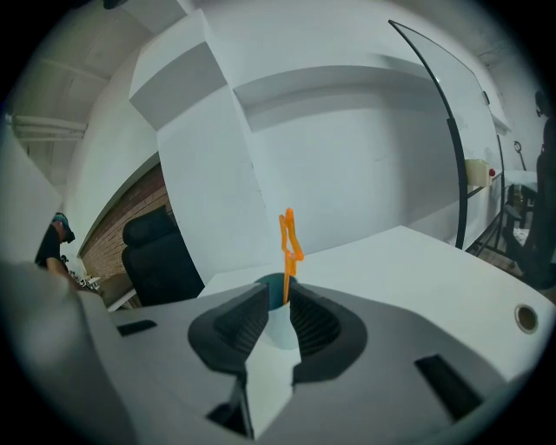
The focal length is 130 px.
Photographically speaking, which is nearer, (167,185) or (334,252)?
(334,252)

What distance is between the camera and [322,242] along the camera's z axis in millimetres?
649

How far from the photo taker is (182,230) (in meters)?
0.498

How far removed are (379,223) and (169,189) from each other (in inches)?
40.52

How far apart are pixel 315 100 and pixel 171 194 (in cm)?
79.6

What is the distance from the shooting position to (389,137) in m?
0.493

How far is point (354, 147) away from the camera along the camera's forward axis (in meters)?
0.531

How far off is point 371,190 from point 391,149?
25.9cm

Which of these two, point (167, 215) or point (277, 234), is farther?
point (167, 215)

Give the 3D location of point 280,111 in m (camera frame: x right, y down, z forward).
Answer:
(0.011, -0.522, 0.522)

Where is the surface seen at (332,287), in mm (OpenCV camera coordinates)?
(129, 158, 279)

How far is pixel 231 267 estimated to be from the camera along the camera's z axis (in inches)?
20.05

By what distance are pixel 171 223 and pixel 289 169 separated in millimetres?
662

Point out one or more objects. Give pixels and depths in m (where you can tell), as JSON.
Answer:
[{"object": "stick", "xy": [290, 236]}, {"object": "cup", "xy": [280, 323], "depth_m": 0.143}]

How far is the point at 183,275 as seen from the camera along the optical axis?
558mm

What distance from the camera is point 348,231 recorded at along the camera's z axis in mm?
625

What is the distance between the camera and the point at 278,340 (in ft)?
0.524

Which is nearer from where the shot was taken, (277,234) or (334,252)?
(334,252)
